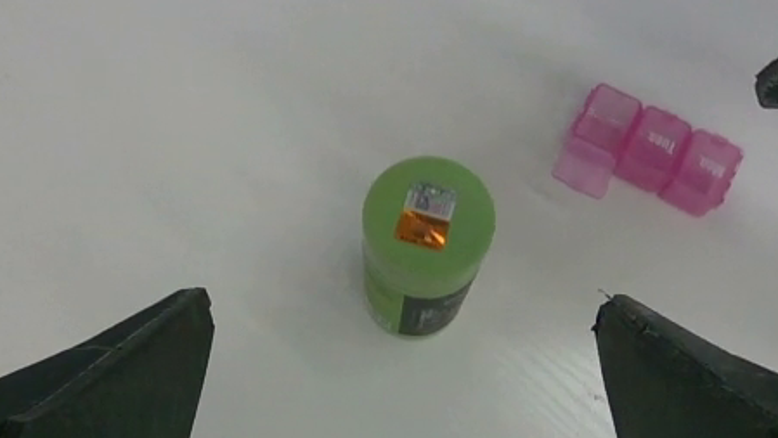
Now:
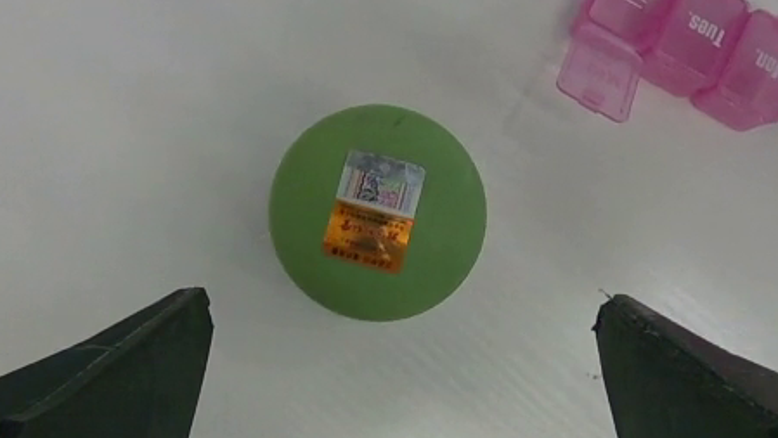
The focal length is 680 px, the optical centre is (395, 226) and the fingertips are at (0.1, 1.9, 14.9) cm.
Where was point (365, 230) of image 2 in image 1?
[421, 225]
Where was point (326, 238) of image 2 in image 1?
[397, 230]
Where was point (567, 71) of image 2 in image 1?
[560, 165]
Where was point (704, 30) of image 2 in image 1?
[660, 142]
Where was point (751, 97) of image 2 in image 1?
[699, 188]
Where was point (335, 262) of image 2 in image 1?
[402, 243]
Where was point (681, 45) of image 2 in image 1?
[644, 152]
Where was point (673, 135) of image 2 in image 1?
[645, 218]
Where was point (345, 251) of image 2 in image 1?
[409, 237]
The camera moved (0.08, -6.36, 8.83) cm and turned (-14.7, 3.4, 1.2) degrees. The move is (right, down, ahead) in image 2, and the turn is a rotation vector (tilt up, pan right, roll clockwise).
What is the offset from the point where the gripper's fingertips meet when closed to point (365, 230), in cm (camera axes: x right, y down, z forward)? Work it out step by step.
Same point in image 1: (421, 225)
Lens distortion: small
Corrected for the turn = (421, 225) rotated by (14.7, -3.4, -1.2) degrees = (379, 46)
Parallax in y = 46 - 230 = -184 px
Pixels from centre = 46 - 226 = -180 px
Depth = (focal length * move down - pixels from centre * move ahead) / parallax = (680 * (-6.36) - (-180) * 8.83) / (-184) = (-4324.8 - (-1589.4)) / (-184) = -2735.4 / (-184) = 14.9 cm
Right of the camera = (x - centre x) * depth / focal length = (365 - 395) * 14.9 / 680 = -0.7 cm
Down from the camera = (y - centre y) * depth / focal length = (230 - 226) * 14.9 / 680 = 0.1 cm
From the fingertips = (right, down, depth) - fingertips = (-0.7, 0.1, 14.9) - (0.1, 1.9, 14.9) = (-0.8, -1.8, 0.0) cm
Would the fingertips close on that exact spot? maybe
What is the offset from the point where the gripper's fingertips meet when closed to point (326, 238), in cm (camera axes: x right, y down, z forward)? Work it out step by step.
Same point in image 1: (397, 230)
Lens distortion: small
Corrected for the turn = (397, 230) rotated by (14.7, -3.4, -1.2) degrees = (354, 52)
Parallax in y = 52 - 238 = -186 px
Pixels from centre = 52 - 226 = -174 px
Depth = (focal length * move down - pixels from centre * move ahead) / parallax = (680 * (-6.36) - (-174) * 8.83) / (-186) = (-4324.8 - (-1536.42)) / (-186) = -2788.38 / (-186) = 15.0 cm
Right of the camera = (x - centre x) * depth / focal length = (326 - 395) * 15.0 / 680 = -1.5 cm
Down from the camera = (y - centre y) * depth / focal length = (238 - 226) * 15.0 / 680 = 0.3 cm
From the fingertips = (right, down, depth) - fingertips = (-1.5, 0.3, 15.0) - (0.1, 1.9, 14.9) = (-1.6, -1.6, 0.1) cm
Would the fingertips close on that exact spot? maybe
